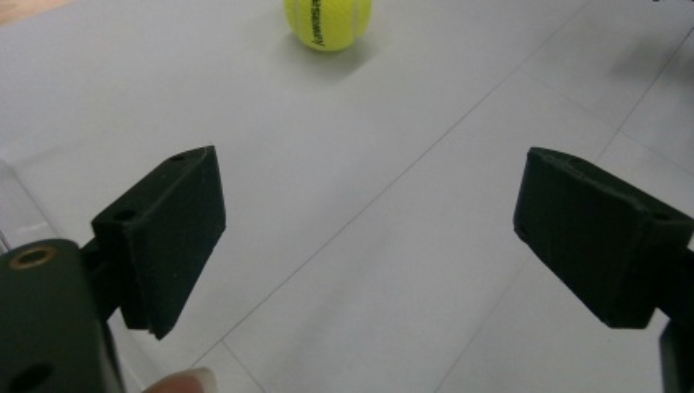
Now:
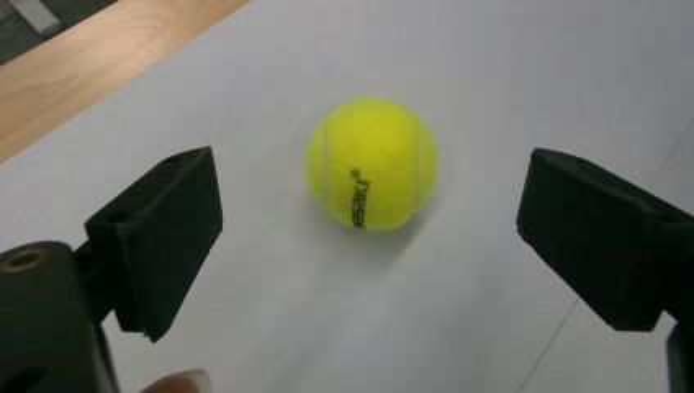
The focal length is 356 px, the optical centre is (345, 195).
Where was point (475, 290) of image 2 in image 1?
[400, 96]
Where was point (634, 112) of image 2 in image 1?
[524, 18]
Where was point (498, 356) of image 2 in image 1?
[414, 129]
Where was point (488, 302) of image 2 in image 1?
[409, 102]
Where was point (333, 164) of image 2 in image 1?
out of view
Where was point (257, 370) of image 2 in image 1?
[240, 122]
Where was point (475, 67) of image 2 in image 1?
out of view
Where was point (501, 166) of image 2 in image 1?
[426, 35]
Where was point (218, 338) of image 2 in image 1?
[213, 104]
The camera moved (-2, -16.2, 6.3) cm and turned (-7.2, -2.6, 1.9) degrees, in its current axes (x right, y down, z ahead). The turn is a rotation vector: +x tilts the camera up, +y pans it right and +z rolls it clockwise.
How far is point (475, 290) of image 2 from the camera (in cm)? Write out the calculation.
In image 1: (400, 96)
Lens distortion: small
With the camera's turn undone = (400, 96) rotated by (7.2, 2.6, -1.9) degrees = (415, 43)
Disparity in y = 43 - 290 = -247 px
Pixels from centre = 43 - 195 = -152 px
Depth = (focal length * move down - pixels from centre * move ahead) / disparity = (356 * (-16.2) - (-152) * 6.3) / (-247) = (-5767.2 - (-957.6)) / (-247) = -4809.6 / (-247) = 19.5 cm
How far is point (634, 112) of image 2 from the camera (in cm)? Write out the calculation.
In image 1: (524, 18)
Lens distortion: small
With the camera's turn undone = (524, 18) rotated by (7.2, 2.6, -1.9) degrees = (552, -54)
Disparity in y = -54 - 112 = -166 px
Pixels from centre = -54 - 195 = -249 px
Depth = (focal length * move down - pixels from centre * move ahead) / disparity = (356 * (-16.2) - (-249) * 6.3) / (-166) = (-5767.2 - (-1568.7)) / (-166) = -4198.5 / (-166) = 25.3 cm
